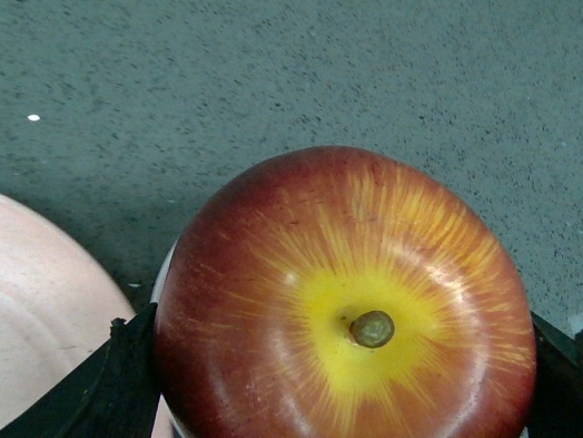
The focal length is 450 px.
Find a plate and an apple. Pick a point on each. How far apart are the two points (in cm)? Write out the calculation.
Plate: pixel (28, 304), depth ~ 16.9 cm
Apple: pixel (346, 349), depth ~ 7.4 cm
Difference in the image plane ~ 11.0 cm
Depth difference = 16.9 - 7.4 = 9.5 cm
Straight-line distance = sqrt(difference in the image plane**2 + depth difference**2) = sqrt(11.0**2 + 9.5**2) = 14.5 cm
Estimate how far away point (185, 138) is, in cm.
22.1
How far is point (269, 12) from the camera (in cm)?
26.7
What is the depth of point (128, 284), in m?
0.187
